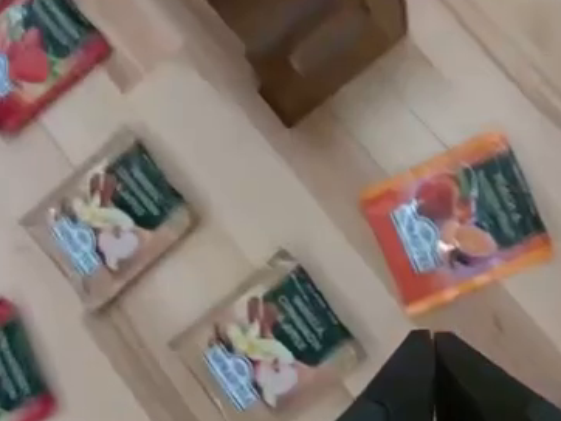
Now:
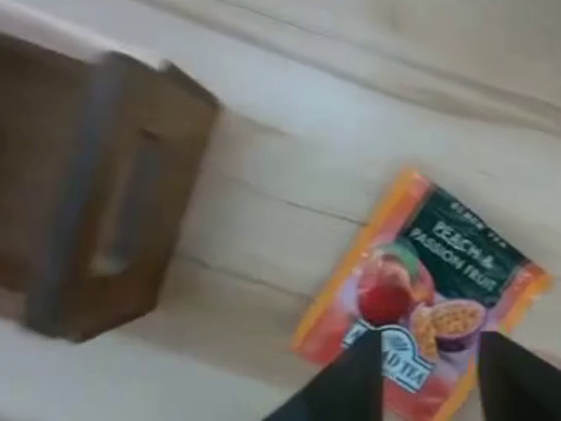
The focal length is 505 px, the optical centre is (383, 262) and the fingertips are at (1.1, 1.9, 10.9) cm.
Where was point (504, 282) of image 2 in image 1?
[519, 237]
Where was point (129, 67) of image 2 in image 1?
out of view
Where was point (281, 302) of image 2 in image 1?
[368, 168]
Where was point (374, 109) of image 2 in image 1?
[497, 84]
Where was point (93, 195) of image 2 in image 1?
[318, 12]
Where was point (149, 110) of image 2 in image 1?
out of view
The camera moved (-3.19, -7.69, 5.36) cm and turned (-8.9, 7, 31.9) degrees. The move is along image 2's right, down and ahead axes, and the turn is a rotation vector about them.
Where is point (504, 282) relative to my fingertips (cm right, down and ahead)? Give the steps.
Match in image 1: (519, 237)
Lens distortion: small
Without the rotation = (519, 237) rotated by (8.9, -7, -31.9) degrees = (405, 110)
Parallax in y = 110 - 282 = -172 px
Pixels from centre = 110 - 262 = -152 px
Depth = (focal length · move down - pixels from centre · move ahead) / parallax = (505 · (-7.69) - (-152) · 5.36) / (-172) = (-3883.45 - (-814.72)) / (-172) = -3068.73 / (-172) = 17.8 cm
Right of the camera = (x - centre x) · depth / focal length = (504 - 383) · 17.8 / 505 = 4.3 cm
Down from the camera = (y - centre y) · depth / focal length = (282 - 262) · 17.8 / 505 = 0.7 cm
From the fingertips = (right, down, depth) - fingertips = (4.3, 0.7, 17.8) - (1.1, 1.9, 10.9) = (3.2, -1.2, 6.9) cm
Would closing now pinch that exact spot? no
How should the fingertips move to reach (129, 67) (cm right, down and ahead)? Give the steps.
Match in image 1: out of view, so can't triangulate
Depth ≈ 11.2 cm
Right of the camera = (x - centre x) · depth / focal length = (129 - 383) · 11.2 / 505 = -5.6 cm
Down from the camera = (y - centre y) · depth / focal length = (67 - 262) · 11.2 / 505 = -4.3 cm
From the fingertips = (right, down, depth) - fingertips = (-5.6, -4.3, 11.2) - (1.1, 1.9, 10.9) = (-6.7, -6.2, 0.3) cm
Would closing now pinch that exact spot? no
